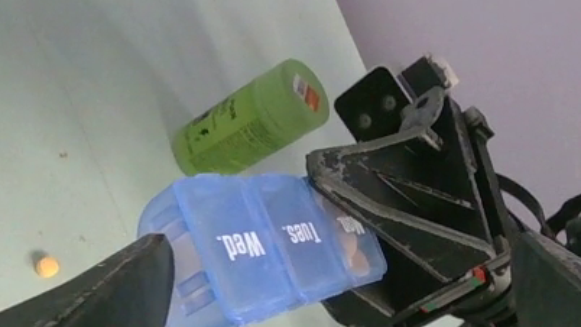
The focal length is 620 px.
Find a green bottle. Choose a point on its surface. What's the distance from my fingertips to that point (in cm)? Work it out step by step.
Where the fingertips would meet: at (344, 254), depth ≈ 14.9 cm
Green bottle: at (276, 109), depth ≈ 39.7 cm
Forward = object depth - fingertip depth = 39.7 - 14.9 = 24.8 cm
Right of the fingertips ≈ -4.6 cm
Down from the fingertips ≈ -6.0 cm
Total distance = √(forward² + right² + down²) = √(24.8² + (-4.6)² + (-6.0)²) = 25.9 cm
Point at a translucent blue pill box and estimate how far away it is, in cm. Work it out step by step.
Pixel: (272, 252)
Edges: (236, 177), (282, 311)
Apparent size = √((282 - 236)² + (311 - 177)²) = 142 px
Physical size ≈ 3.8 cm
Depth = focal length × physical size / apparent size = 620 × 3.8 / 142 = 16.6 cm
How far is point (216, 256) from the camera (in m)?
0.15
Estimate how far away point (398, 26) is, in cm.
82.4
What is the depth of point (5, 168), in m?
0.33
